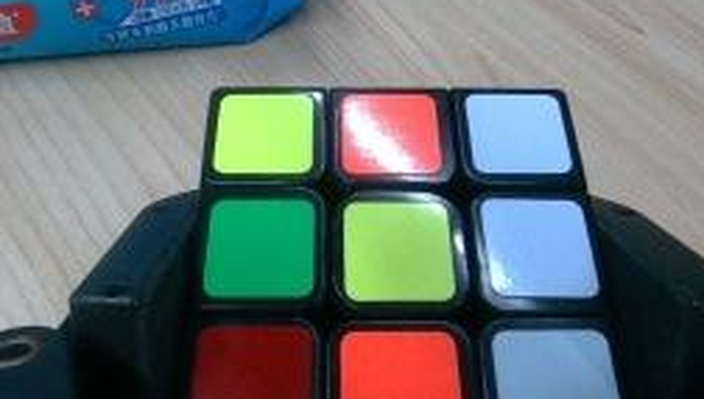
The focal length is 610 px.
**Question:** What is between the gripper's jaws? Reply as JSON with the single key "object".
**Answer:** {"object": "puzzle cube"}

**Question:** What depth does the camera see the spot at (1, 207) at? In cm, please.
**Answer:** 16.4 cm.

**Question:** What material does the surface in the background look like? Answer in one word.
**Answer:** Wood

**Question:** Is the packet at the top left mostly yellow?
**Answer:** No, it's mostly blue.

